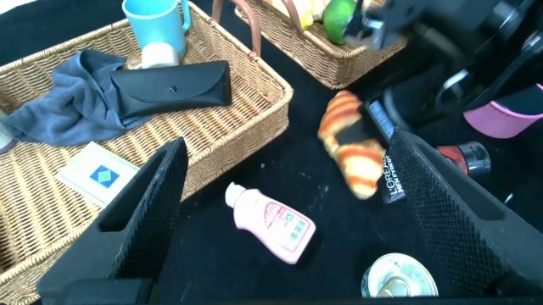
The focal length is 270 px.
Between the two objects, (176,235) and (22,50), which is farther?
(22,50)

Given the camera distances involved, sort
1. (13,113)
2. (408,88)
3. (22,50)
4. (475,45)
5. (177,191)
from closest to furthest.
(177,191) → (475,45) → (408,88) → (13,113) → (22,50)

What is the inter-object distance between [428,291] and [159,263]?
27.5 cm

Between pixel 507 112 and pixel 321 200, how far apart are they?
0.274 meters

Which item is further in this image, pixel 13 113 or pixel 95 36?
pixel 95 36

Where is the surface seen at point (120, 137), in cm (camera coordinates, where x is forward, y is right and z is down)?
(39.4, -21.1, -2.0)

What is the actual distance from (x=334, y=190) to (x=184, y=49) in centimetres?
34.6

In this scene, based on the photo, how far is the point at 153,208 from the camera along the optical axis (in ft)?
0.296

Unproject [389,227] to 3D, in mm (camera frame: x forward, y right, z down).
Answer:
(332, 150, 93)

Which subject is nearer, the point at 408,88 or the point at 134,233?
the point at 134,233

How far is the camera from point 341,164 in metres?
0.339

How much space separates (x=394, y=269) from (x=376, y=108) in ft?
0.537

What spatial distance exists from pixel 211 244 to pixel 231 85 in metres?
0.253

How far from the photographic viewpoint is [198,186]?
0.352 m

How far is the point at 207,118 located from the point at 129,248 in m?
0.353

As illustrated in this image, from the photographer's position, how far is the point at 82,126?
0.386 m

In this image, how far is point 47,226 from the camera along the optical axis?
32.8 centimetres

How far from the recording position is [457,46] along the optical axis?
0.199 metres

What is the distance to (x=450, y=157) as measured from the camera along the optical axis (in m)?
0.338

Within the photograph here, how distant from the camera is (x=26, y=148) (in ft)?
1.269

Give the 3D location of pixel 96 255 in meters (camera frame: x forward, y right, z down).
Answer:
(0.070, -0.044, 0.027)

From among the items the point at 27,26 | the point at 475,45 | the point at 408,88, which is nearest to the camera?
the point at 475,45

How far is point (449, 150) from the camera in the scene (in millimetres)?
343
